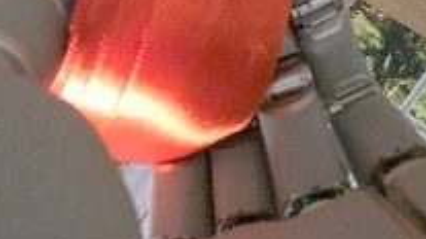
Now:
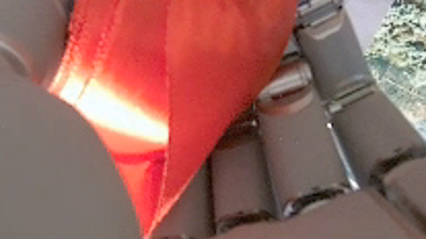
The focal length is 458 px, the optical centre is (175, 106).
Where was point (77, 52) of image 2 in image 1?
moved
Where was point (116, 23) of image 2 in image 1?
moved
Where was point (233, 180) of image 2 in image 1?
moved
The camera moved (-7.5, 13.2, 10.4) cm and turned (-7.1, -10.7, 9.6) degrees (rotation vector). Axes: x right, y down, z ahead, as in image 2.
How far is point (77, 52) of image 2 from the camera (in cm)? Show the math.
Match in image 1: it moved, so can't triangulate
Depth by eye: about 9.5 cm
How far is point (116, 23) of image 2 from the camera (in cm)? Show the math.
Match in image 1: it moved, so can't triangulate
Depth by eye: about 9.6 cm
